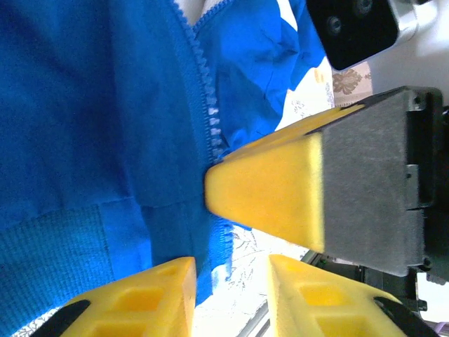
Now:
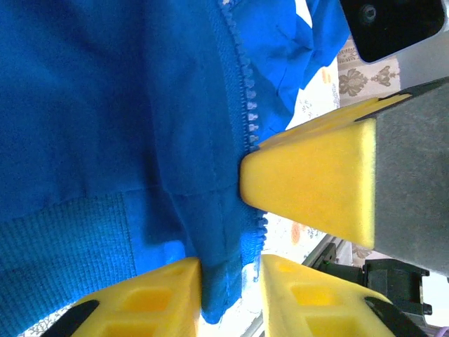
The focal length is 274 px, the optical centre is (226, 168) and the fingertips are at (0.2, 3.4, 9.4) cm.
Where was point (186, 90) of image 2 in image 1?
[151, 110]
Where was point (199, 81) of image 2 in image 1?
[163, 101]
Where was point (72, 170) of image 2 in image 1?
[48, 186]
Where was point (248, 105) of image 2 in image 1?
[211, 121]
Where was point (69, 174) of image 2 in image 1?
[46, 190]
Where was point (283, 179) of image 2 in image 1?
[243, 189]
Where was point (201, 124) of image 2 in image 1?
[166, 142]
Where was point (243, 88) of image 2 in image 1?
[205, 106]
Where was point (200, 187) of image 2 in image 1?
[167, 199]
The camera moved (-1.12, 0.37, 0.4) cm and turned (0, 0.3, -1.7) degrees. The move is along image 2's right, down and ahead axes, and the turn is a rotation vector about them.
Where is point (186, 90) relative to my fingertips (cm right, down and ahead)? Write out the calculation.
Same point in image 1: (151, 110)
Lens distortion: small
With the camera's turn undone = (151, 110) rotated by (0, -0.3, 1.7) degrees = (151, 108)
Parallax in x = 151 - 186 = -35 px
Pixels from centre = 151 - 226 = -75 px
Depth = (focal length × move right - pixels from centre × move ahead) / parallax = (274 × (-1.12) - (-75) × 0.4) / (-35) = (-306.88 - (-30)) / (-35) = -276.88 / (-35) = 7.9 cm
Right of the camera = (x - centre x) × depth / focal length = (186 - 226) × 7.9 / 274 = -1.2 cm
Down from the camera = (y - centre y) × depth / focal length = (90 - 168) × 7.9 / 274 = -2.2 cm
Offset = (right, down, depth) - fingertips = (-1.2, -2.2, 7.9) - (0.2, 3.4, 9.4) = (-1.4, -5.6, -1.5) cm
Is that point where the fingertips would close? no
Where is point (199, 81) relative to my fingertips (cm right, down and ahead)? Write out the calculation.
Same point in image 1: (163, 101)
Lens distortion: small
With the camera's turn undone = (163, 101) rotated by (0, -0.3, 1.7) degrees = (164, 99)
Parallax in x = 164 - 199 = -35 px
Pixels from centre = 164 - 226 = -62 px
Depth = (focal length × move right - pixels from centre × move ahead) / parallax = (274 × (-1.12) - (-62) × 0.4) / (-35) = (-306.88 - (-24.8)) / (-35) = -282.08 / (-35) = 8.1 cm
Right of the camera = (x - centre x) × depth / focal length = (199 - 226) × 8.1 / 274 = -0.8 cm
Down from the camera = (y - centre y) × depth / focal length = (81 - 168) × 8.1 / 274 = -2.6 cm
Offset = (right, down, depth) - fingertips = (-0.8, -2.6, 8.1) - (0.2, 3.4, 9.4) = (-1.0, -6.0, -1.3) cm
Is that point where the fingertips would close? no
